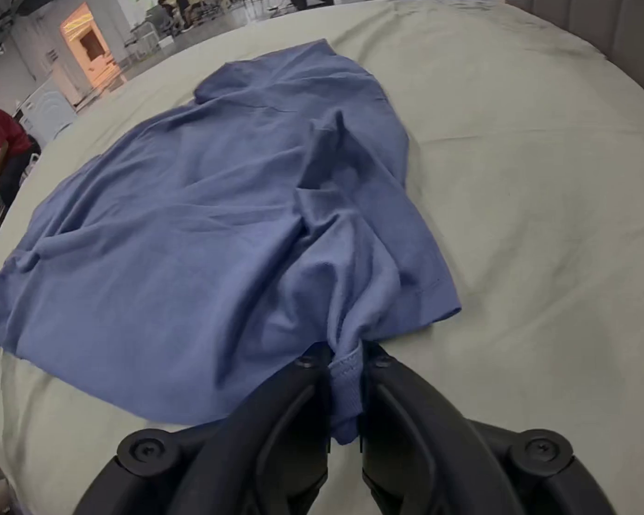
How far away does pixel [565, 264] sit from the point where this was shot? Round it. about 0.11 metres
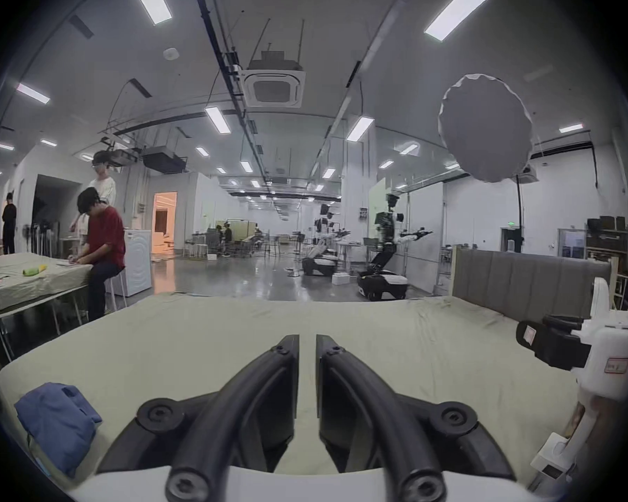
How far away does pixel [278, 294] sit from the point where this was shot? Round it. about 2.85 metres
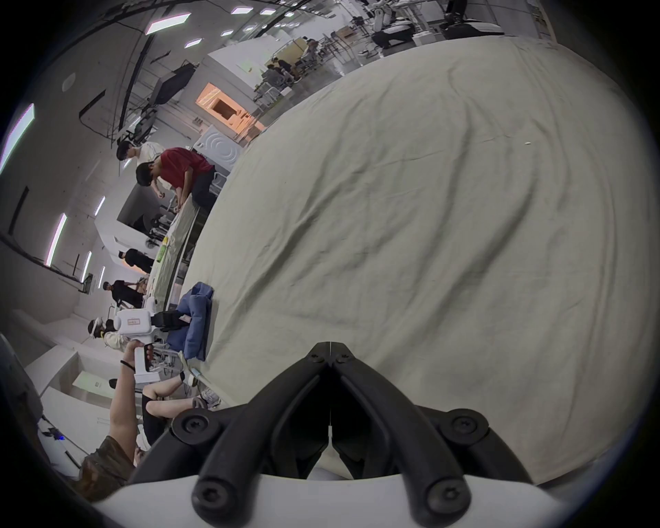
How far away does pixel [246, 267] sit from the point where this was shot? Round it. about 0.36 metres
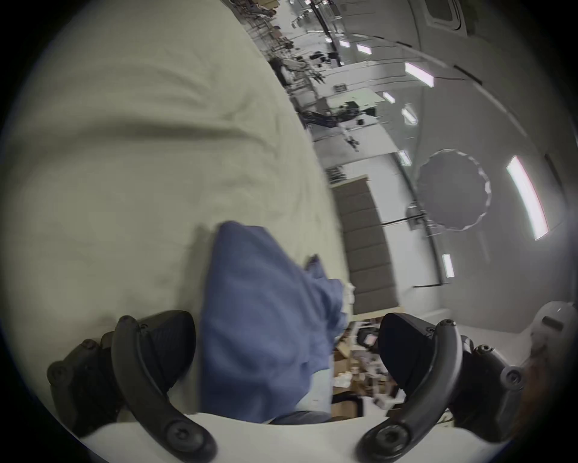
How far away does pixel [195, 278] sit from the point where this was shot? Round it. about 0.09 metres
